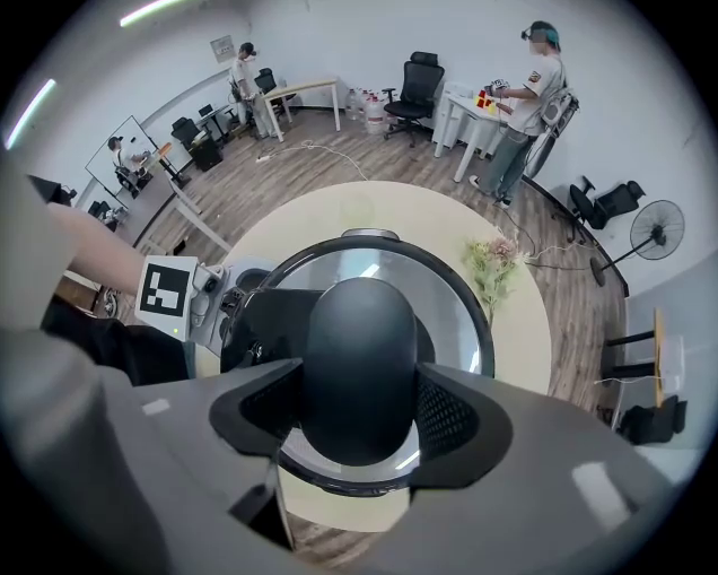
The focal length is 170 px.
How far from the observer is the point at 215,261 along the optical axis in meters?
1.386

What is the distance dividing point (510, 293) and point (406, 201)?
1.307ft

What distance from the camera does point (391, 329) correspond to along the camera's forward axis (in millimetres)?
98

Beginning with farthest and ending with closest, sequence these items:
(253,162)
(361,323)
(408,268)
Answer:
(253,162) > (408,268) > (361,323)

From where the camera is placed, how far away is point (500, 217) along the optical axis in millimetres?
1362

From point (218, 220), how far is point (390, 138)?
2.489 m

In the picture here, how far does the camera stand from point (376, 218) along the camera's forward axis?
46.2 cm

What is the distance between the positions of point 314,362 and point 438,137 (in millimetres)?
2816

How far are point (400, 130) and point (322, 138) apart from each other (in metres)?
1.144

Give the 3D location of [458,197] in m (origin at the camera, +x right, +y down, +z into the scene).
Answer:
(1.016, -0.910, 1.462)

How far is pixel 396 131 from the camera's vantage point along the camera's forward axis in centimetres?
187.5

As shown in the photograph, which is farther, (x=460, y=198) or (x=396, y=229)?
(x=460, y=198)

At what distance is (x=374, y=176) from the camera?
5.259 ft

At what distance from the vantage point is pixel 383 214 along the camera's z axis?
46.9 cm

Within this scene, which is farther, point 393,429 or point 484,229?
point 484,229

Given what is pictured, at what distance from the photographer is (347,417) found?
0.098 m

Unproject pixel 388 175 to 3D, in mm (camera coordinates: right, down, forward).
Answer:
(320, -1186, 1601)
